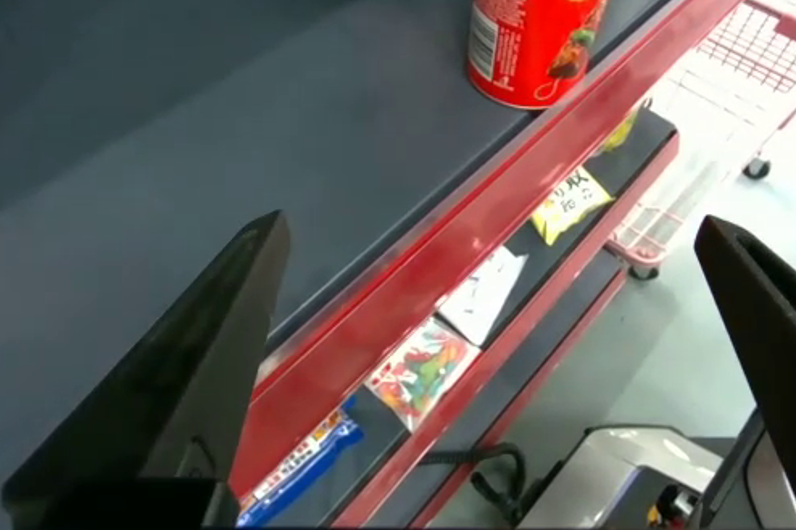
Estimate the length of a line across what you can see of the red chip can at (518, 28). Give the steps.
True span ≈ 6.2 cm
Opposite edges: (470, 24), (596, 35)
Span in pixels = √((596 - 470)² + (35 - 24)²) = 126 px
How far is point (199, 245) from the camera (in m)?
0.229
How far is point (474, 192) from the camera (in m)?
0.254
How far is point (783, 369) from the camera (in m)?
0.095
